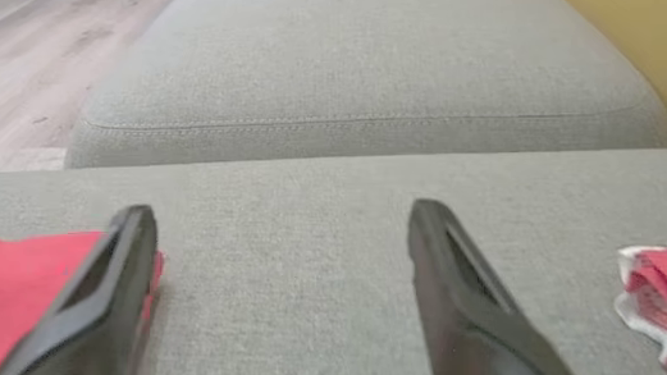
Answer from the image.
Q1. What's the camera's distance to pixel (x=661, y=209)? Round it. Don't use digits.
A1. thirty-four centimetres

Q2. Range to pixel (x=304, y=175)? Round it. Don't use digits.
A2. thirty-eight centimetres

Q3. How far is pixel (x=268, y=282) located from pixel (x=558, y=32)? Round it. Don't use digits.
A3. fifty centimetres

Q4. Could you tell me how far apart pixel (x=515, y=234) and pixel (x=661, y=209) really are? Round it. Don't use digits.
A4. eight centimetres

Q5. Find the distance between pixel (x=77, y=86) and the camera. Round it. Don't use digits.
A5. one hundred fifty-four centimetres

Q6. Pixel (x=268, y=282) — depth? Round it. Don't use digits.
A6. twenty-seven centimetres

